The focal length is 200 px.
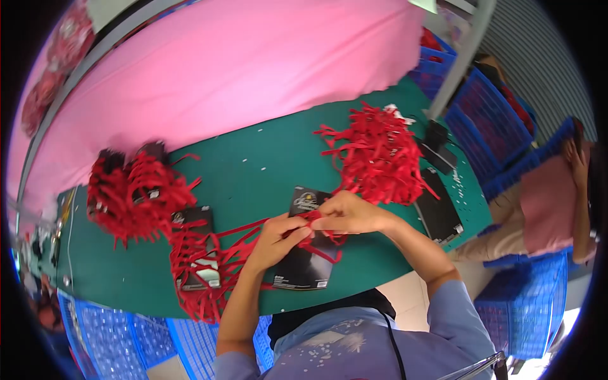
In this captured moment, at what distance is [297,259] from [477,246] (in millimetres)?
1139

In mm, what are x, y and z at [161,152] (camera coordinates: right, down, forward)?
(-437, -116, 470)

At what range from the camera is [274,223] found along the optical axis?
0.32 metres

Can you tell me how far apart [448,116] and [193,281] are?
1797 millimetres

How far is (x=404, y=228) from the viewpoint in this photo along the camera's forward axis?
28.9 centimetres

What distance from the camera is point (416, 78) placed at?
2.308 feet

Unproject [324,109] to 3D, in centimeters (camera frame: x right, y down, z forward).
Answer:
(6.4, -25.0, 56.6)

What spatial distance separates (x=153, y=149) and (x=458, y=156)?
96.0 centimetres

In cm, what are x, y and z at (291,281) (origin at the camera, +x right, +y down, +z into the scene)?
(-2.6, 19.4, 38.1)

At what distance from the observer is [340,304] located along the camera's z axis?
458 mm

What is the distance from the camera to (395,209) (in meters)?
0.44

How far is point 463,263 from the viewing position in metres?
0.92

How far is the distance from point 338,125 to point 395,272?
43.2cm

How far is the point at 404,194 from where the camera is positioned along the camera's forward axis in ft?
1.40

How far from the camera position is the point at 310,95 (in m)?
0.51

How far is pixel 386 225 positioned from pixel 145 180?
0.57 metres

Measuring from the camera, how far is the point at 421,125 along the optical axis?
20.60 inches
